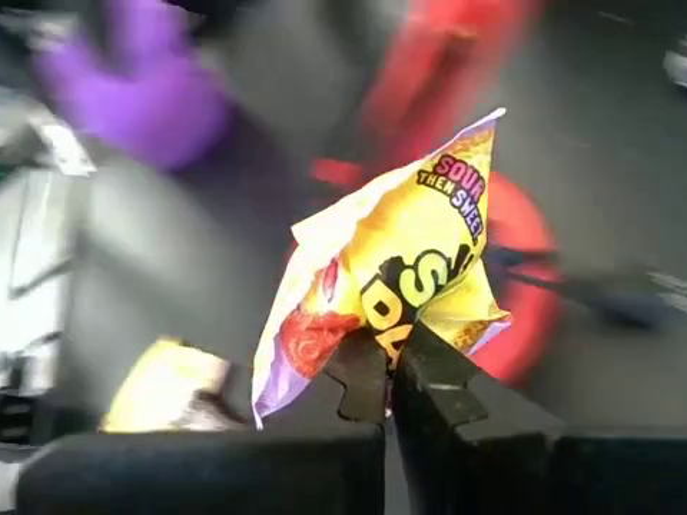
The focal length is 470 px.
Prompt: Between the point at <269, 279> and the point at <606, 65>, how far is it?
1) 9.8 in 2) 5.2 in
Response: 1)

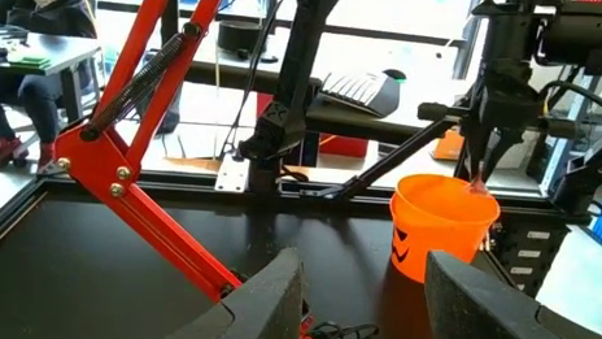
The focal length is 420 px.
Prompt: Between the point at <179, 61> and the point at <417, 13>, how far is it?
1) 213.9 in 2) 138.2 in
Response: 2)

